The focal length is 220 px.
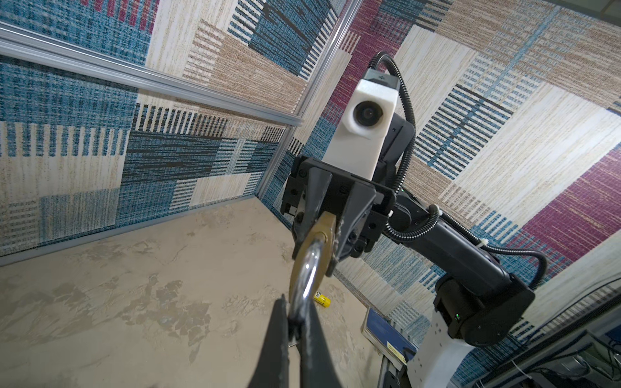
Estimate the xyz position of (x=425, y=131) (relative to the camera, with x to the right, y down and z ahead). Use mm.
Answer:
(402, -165, 685)

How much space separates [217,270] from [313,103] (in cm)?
65.4

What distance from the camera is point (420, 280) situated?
0.752 m

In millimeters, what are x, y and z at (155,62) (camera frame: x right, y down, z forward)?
(-280, -229, 427)

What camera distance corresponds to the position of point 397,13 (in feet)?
2.246

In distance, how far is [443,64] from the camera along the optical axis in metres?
0.638

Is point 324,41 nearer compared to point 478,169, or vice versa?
point 478,169

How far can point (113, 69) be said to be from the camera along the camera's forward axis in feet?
1.133

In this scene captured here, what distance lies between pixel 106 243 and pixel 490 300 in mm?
762

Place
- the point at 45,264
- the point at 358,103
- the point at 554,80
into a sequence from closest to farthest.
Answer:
the point at 358,103 < the point at 45,264 < the point at 554,80

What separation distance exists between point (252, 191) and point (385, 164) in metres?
0.807

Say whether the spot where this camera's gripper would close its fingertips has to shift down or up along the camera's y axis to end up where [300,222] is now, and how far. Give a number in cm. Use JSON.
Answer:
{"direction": "up", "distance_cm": 2.0}

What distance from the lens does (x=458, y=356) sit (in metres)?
0.373

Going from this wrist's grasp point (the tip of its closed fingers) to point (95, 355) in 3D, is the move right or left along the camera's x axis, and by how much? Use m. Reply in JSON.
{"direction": "left", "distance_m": 0.337}

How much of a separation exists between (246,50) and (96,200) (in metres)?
0.488

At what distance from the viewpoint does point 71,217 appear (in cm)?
47.7

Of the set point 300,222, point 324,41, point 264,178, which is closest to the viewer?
point 300,222

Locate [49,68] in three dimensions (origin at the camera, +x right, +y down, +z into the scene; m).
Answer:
(-0.378, -0.169, 0.330)

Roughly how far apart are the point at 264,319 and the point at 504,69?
88.5cm

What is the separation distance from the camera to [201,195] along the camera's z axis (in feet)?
2.497

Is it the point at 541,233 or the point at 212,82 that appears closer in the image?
the point at 212,82

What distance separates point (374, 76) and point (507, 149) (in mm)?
672

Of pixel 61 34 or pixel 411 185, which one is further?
pixel 411 185

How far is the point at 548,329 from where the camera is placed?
0.608 metres

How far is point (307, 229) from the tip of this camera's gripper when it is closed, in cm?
5.9

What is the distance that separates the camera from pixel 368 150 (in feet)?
0.619

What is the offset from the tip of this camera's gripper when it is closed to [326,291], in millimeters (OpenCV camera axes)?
(98, 289, 663)
